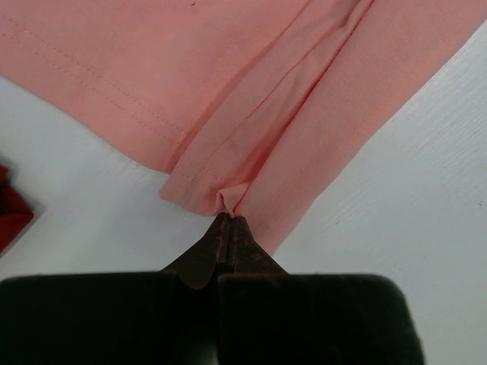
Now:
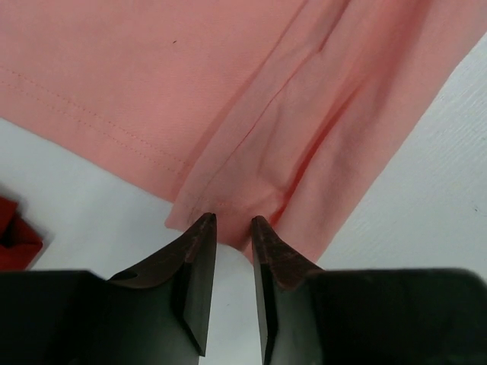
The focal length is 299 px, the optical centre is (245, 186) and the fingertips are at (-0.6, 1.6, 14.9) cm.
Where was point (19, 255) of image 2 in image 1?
[8, 225]
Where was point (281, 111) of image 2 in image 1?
[297, 83]
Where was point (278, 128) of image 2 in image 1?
[292, 99]
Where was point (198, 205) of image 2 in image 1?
[199, 177]
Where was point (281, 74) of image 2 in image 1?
[300, 45]
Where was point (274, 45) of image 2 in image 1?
[296, 14]
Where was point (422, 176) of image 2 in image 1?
[432, 166]
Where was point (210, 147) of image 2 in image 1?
[217, 116]
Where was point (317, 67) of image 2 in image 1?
[339, 40]
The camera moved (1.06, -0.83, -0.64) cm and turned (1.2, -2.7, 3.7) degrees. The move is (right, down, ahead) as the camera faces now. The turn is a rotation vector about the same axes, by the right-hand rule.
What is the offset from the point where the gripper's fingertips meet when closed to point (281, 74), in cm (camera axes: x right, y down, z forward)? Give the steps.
Same point in image 1: (300, 45)
Lens distortion: small
Corrected for the turn = (300, 45) rotated by (-1.2, 2.7, -3.7) degrees = (305, 48)
Disparity in y = 48 − 74 = -26 px
Pixels from centre = 48 − 186 = -138 px
Depth = (focal length × move down − pixels from centre × move ahead) / disparity = (299 × (-0.83) − (-138) × (-0.64)) / (-26) = (-248.17 − 88.32) / (-26) = -336.49 / (-26) = 12.9 cm
Right of the camera = (x − centre x) × depth / focal length = (281 − 245) × 12.9 / 299 = 1.6 cm
Down from the camera = (y − centre y) × depth / focal length = (74 − 186) × 12.9 / 299 = -4.8 cm
From the fingertips = (right, down, depth) − fingertips = (1.6, -4.8, 12.9) − (-0.6, 1.6, 14.9) = (2.2, -6.4, -2.0) cm
Would closing now pinch that exact spot? no
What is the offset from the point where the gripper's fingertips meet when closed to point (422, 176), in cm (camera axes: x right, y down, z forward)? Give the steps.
Same point in image 1: (432, 166)
Lens distortion: small
Corrected for the turn = (432, 166) rotated by (-1.2, 2.7, -3.7) degrees = (450, 159)
Disparity in x = 450 − 422 = 28 px
Pixels from centre = 450 − 245 = 205 px
Depth = (focal length × move right − pixels from centre × move ahead) / disparity = (299 × 1.06 − 205 × (-0.64)) / 28 = (316.94 − (-131.2)) / 28 = 448.14 / 28 = 16.0 cm
Right of the camera = (x − centre x) × depth / focal length = (422 − 245) × 16.0 / 299 = 9.5 cm
Down from the camera = (y − centre y) × depth / focal length = (176 − 186) × 16.0 / 299 = -0.5 cm
From the fingertips = (right, down, depth) − fingertips = (9.5, -0.5, 16.0) − (-0.6, 1.6, 14.9) = (10.1, -2.1, 1.1) cm
Would closing now pinch that exact spot? no
